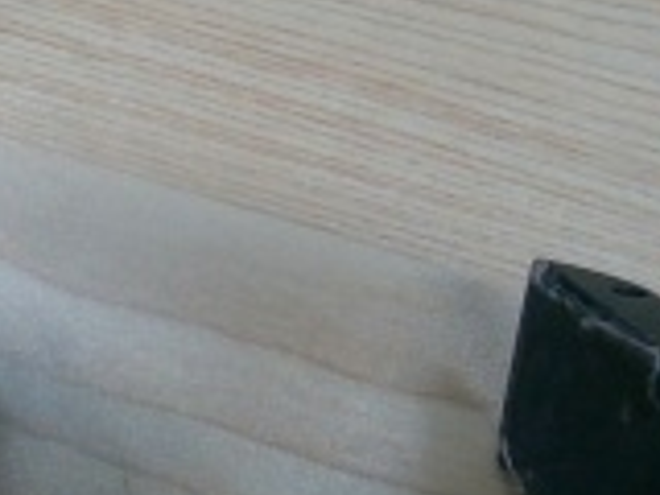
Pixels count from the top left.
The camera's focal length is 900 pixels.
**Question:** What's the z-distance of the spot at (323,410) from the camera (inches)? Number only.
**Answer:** 5.6

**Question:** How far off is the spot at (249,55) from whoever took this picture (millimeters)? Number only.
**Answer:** 181

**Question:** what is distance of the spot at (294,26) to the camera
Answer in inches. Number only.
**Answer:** 7.3

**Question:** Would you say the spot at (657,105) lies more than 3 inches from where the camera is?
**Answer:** Yes

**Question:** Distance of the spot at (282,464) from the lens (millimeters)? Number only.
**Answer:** 138

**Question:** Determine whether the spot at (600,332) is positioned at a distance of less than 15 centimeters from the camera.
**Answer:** Yes

